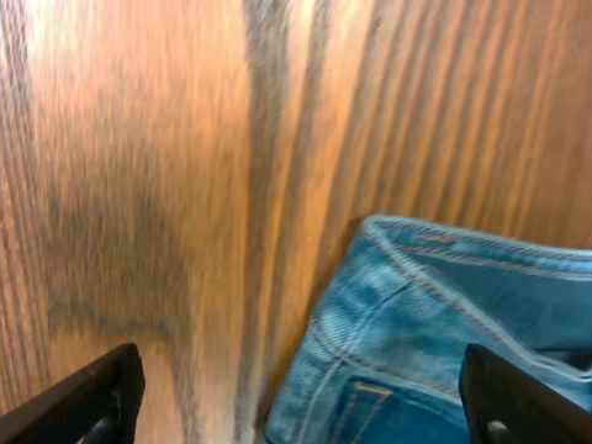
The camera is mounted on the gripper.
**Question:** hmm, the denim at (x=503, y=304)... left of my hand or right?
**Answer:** right

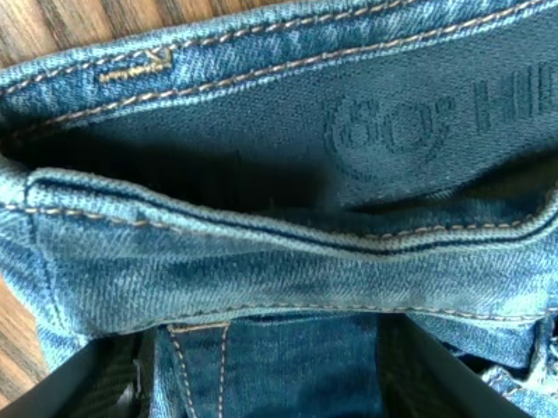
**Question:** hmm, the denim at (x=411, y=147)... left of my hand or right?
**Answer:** right

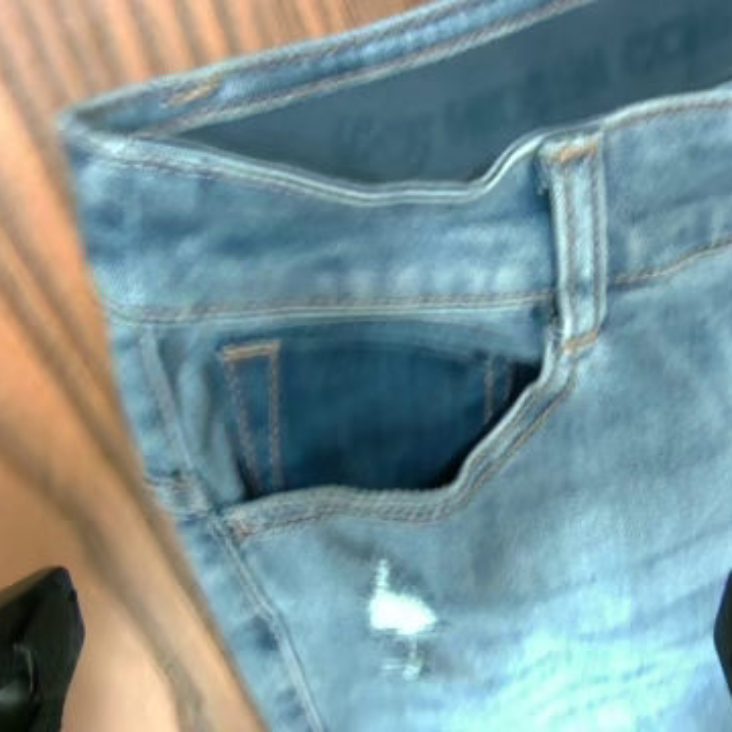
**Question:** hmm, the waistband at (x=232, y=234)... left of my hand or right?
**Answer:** left

